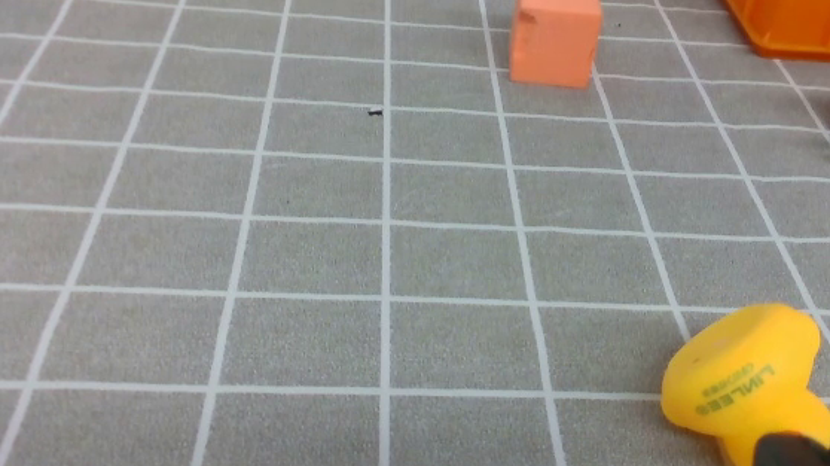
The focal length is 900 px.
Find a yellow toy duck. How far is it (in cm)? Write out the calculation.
Pixel: (741, 372)
Opposite edges: (671, 423), (812, 367)
Size in pixels = sqrt((812 - 671)**2 + (423 - 367)**2) = 152 px
True size ~ 4.1 cm
Distance = focal length * true size / size in pixels = 900 * 4.1 / 152 = 24.3 cm
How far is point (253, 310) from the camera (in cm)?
28.8
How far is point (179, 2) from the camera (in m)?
0.443
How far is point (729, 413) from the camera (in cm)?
24.2
